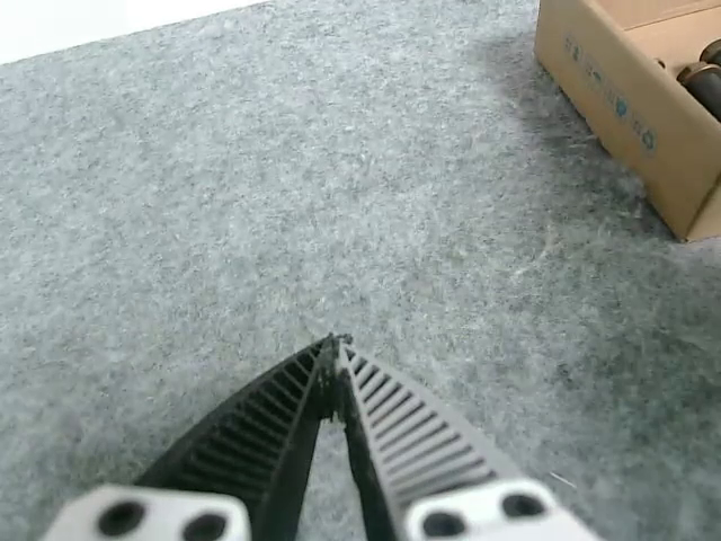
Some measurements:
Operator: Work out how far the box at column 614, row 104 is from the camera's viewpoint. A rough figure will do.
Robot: Around 24 cm.
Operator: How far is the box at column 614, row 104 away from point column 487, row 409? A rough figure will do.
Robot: I get 15 cm.
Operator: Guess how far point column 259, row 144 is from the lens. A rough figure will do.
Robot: That's 29 cm.
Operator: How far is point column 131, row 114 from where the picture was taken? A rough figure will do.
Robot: Maybe 33 cm.
